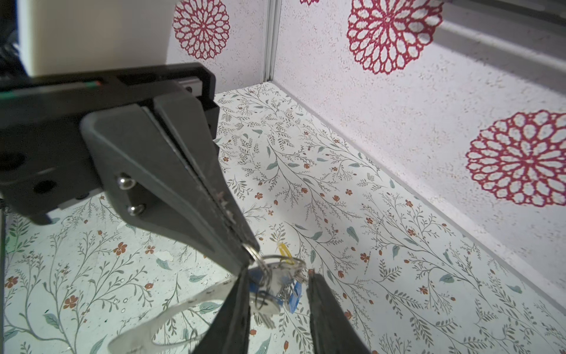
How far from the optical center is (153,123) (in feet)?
0.265

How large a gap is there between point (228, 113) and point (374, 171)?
17.60 inches

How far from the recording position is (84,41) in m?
0.076

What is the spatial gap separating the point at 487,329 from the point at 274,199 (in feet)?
1.352

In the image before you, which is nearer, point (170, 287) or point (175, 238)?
point (175, 238)

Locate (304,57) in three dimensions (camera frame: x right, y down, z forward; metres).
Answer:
(0.075, -0.356, 0.654)

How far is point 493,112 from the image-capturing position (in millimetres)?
371

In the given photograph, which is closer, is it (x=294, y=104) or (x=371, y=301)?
(x=371, y=301)

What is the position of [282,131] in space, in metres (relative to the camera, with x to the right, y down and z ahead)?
(0.004, -0.110, 0.578)

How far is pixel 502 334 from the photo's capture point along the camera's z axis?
322 mm

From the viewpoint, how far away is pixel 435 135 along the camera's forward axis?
45.5cm

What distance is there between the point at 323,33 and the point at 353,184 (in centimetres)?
41.6

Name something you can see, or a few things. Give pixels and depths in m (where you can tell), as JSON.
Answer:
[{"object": "keys", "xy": [271, 294]}, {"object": "keyring", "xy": [256, 253]}, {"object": "table", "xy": [367, 214], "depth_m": 0.434}]

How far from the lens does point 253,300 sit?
95mm

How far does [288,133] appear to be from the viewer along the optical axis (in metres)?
0.577

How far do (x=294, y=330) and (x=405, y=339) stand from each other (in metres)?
0.170

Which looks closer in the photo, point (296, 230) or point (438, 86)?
point (296, 230)

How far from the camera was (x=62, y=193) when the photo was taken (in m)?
0.088
